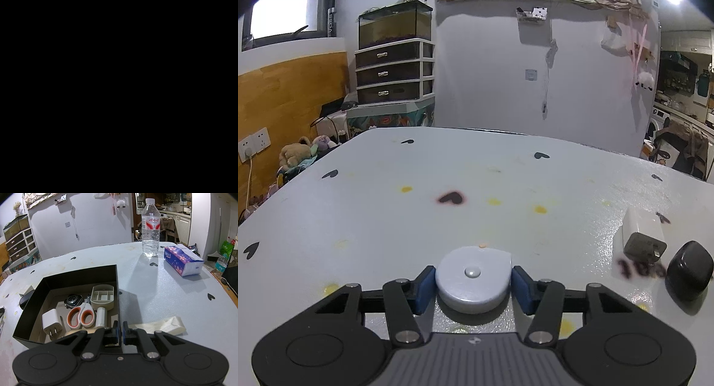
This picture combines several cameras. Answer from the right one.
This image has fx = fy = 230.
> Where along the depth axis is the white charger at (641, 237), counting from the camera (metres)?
0.169m
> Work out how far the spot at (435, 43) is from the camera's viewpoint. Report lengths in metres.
0.928m
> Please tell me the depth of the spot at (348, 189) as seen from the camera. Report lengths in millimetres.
274mm
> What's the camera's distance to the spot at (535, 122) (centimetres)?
105.3cm
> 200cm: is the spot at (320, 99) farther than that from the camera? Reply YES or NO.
NO
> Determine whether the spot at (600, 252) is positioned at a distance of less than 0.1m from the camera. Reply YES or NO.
NO
